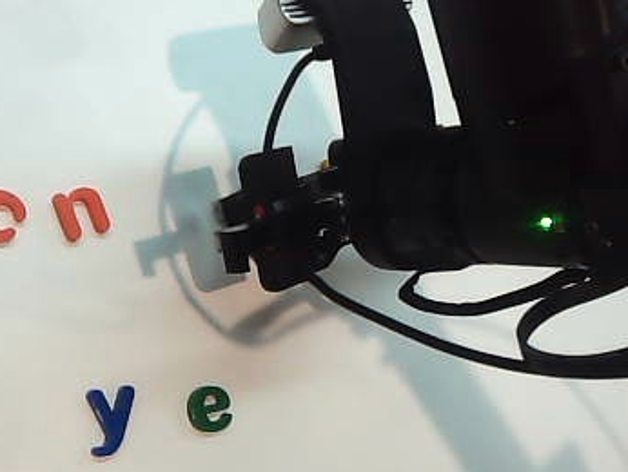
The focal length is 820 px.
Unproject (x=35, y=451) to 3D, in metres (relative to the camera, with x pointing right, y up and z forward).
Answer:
(-0.129, -0.099, 0.372)

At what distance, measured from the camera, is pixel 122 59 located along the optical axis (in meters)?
0.43

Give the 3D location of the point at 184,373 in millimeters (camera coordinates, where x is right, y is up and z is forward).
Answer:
(-66, -70, 414)

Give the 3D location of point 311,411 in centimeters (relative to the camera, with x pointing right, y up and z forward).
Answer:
(-0.1, -9.6, 44.5)

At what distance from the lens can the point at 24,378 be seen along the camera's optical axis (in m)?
0.38

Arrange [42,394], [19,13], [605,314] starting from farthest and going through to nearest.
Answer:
[605,314] → [19,13] → [42,394]

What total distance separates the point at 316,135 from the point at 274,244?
15.2 cm

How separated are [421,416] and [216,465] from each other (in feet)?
0.43

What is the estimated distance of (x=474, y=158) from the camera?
0.30 meters

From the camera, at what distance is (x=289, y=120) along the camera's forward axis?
477mm

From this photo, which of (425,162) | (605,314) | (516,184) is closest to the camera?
(516,184)

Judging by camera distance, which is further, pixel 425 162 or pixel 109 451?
pixel 109 451

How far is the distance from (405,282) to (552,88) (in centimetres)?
22.3

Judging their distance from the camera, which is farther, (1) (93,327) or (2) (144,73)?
(2) (144,73)

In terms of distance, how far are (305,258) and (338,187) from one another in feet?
0.11

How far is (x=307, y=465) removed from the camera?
437 mm

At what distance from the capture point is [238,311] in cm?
43.7

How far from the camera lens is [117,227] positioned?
1.357 feet

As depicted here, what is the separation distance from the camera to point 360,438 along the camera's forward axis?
0.46 meters

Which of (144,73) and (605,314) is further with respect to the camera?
(605,314)

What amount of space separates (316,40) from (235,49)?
0.383 ft

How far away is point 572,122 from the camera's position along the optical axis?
268 millimetres

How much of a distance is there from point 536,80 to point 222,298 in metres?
0.22
